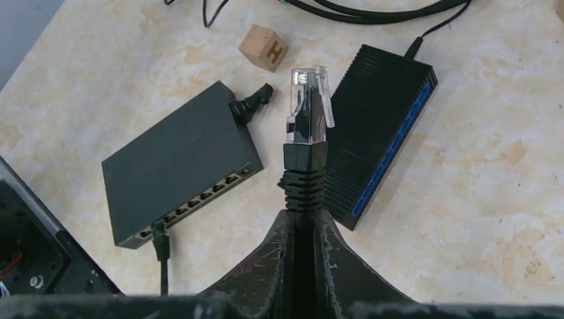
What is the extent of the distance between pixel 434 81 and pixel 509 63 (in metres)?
0.06

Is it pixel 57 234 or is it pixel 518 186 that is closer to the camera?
pixel 518 186

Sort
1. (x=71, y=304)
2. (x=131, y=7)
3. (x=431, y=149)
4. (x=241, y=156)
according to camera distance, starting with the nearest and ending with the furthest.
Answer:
1. (x=71, y=304)
2. (x=431, y=149)
3. (x=241, y=156)
4. (x=131, y=7)

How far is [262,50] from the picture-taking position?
0.39 metres

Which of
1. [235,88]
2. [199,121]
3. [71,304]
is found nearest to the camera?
[71,304]

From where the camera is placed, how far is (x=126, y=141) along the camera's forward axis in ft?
1.57

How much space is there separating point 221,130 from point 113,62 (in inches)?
9.72

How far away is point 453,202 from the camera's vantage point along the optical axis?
286 mm

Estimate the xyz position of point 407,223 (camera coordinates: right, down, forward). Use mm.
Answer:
(94, 48, 297)

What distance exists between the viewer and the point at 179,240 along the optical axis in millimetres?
394

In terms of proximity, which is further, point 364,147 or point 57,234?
point 57,234

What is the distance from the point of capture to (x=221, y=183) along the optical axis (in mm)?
371

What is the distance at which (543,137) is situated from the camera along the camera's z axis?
10.65 inches

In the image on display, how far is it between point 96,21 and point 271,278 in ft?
2.01

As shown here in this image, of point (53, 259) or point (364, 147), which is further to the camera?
point (53, 259)

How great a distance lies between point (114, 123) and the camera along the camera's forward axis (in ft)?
1.63

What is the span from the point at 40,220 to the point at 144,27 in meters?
0.27

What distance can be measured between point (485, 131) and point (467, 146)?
17 mm

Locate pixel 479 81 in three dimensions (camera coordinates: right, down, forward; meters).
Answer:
(0.155, -0.061, 0.306)

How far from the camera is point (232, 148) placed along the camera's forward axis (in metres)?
0.37

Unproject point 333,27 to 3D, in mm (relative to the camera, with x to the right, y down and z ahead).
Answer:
(50, -129, 393)

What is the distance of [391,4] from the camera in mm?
370

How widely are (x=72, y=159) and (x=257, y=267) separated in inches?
19.21
